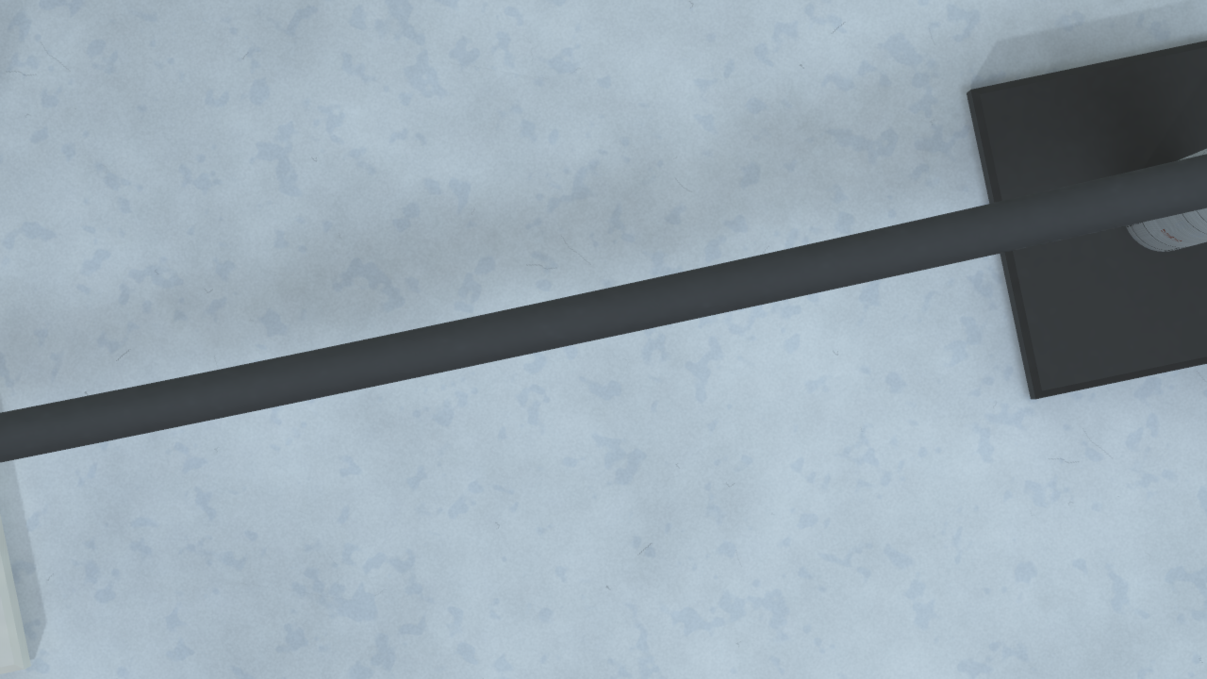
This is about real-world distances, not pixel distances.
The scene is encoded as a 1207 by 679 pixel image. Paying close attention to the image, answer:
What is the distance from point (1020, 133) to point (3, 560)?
31.0 cm

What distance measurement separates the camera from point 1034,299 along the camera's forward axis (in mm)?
905

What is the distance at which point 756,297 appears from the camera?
74.8cm

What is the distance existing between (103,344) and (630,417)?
152 mm

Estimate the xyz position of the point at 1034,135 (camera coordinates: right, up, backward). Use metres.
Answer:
(0.121, 0.057, -0.906)

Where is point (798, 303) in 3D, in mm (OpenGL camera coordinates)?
(56, 10, -920)

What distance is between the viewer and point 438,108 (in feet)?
3.023

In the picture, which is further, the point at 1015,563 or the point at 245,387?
the point at 1015,563

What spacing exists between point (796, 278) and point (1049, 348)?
7.14 inches

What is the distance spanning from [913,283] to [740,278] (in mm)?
182

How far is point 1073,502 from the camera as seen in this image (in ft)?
3.014

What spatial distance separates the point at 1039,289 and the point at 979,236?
0.185 m

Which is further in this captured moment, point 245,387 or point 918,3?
point 918,3

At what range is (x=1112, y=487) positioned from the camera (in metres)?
0.919

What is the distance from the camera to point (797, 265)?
0.743 metres

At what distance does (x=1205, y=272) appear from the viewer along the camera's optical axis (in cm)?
90.5

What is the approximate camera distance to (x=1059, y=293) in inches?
35.62

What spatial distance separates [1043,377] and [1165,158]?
70 millimetres

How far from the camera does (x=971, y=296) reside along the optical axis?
3.018 ft

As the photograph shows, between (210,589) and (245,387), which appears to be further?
(210,589)

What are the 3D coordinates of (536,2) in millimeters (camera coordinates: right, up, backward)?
(-19, 96, -922)
